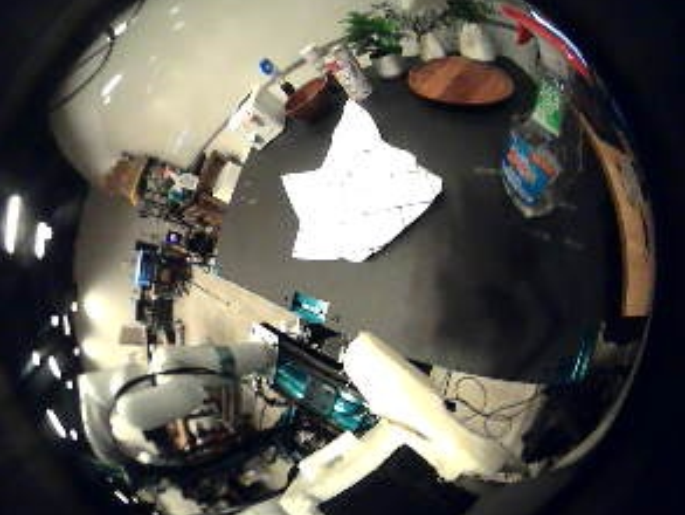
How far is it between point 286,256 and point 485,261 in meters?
0.401

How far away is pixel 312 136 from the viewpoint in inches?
19.39

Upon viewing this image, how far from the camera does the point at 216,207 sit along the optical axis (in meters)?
1.221

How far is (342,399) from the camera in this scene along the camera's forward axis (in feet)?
1.163

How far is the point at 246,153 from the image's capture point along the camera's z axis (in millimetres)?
1188

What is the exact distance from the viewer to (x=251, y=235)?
529 millimetres

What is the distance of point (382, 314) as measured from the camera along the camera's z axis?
28.1 cm

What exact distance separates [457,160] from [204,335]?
3.297m

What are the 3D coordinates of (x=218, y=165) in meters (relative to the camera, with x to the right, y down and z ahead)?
(-0.980, -0.746, 1.129)

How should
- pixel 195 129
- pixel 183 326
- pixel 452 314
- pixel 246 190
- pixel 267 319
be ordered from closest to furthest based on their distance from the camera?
pixel 452 314 < pixel 246 190 < pixel 195 129 < pixel 267 319 < pixel 183 326

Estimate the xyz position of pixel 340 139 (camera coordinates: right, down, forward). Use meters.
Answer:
(-0.003, -0.293, 0.393)

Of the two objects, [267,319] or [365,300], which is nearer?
[365,300]

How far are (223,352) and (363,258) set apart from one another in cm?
42.1

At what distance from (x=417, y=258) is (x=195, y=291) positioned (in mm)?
3745

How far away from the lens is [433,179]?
245mm

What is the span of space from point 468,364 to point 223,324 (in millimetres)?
2474

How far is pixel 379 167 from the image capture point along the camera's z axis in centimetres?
28.1

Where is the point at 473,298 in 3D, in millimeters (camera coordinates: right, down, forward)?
(188, 58, 219)

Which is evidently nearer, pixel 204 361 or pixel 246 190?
pixel 204 361

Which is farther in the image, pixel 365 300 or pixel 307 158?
pixel 307 158

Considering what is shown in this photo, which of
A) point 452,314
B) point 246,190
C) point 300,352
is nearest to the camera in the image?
point 452,314

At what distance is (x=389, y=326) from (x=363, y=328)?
1.78 inches

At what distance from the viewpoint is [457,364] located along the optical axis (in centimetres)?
20.7
